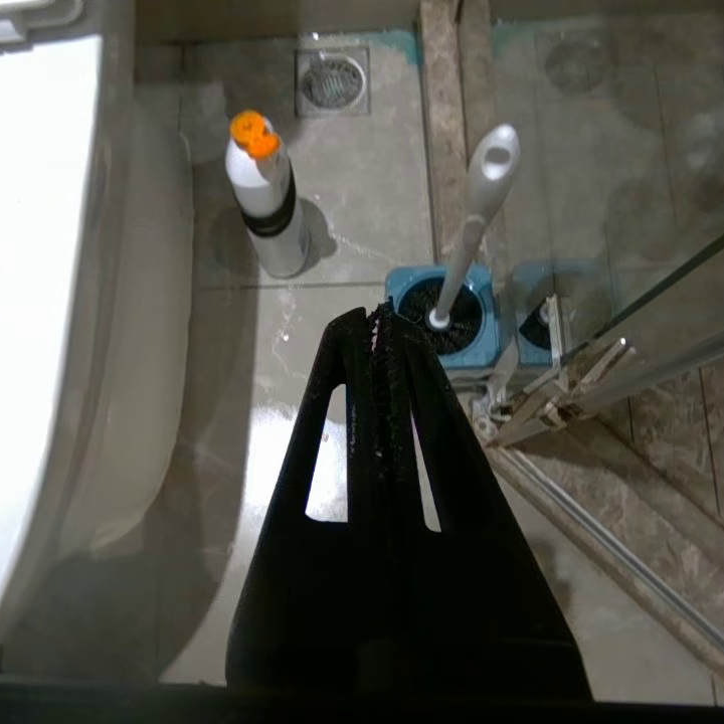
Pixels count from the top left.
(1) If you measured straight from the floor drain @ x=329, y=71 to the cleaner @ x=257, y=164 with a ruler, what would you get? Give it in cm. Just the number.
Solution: 36.2
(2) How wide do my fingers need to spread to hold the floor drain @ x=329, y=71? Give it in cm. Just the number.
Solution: 9.2
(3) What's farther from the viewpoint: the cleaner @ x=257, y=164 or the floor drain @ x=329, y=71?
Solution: floor drain
